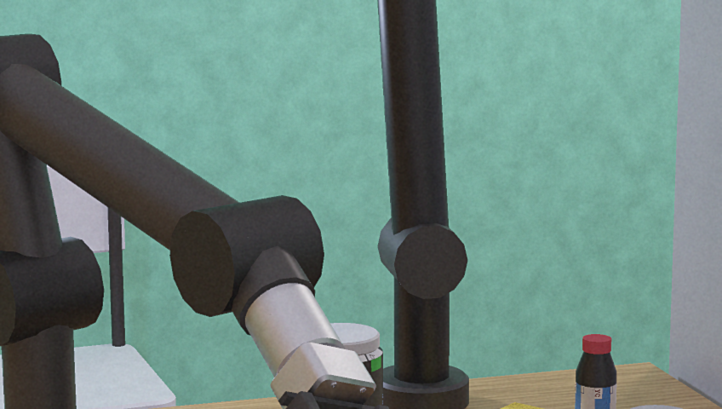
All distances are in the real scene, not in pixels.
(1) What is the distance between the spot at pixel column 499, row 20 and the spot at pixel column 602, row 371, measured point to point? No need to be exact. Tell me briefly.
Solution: Just about 257 centimetres.
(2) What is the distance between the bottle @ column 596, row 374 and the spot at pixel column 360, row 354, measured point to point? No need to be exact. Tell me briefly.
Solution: Just about 25 centimetres.
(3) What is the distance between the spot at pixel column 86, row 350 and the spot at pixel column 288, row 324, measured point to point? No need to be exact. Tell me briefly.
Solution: Just about 217 centimetres.
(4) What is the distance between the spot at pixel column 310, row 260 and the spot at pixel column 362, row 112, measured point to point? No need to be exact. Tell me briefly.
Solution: Just about 267 centimetres.
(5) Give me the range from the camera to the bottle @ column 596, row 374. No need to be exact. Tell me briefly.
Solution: That's 179 centimetres.
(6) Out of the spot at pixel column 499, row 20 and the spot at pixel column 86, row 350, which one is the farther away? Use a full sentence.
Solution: The spot at pixel column 499, row 20 is the farther one.
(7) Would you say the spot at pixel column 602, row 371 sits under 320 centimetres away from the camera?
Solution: Yes
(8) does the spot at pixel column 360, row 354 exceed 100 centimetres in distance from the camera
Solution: Yes
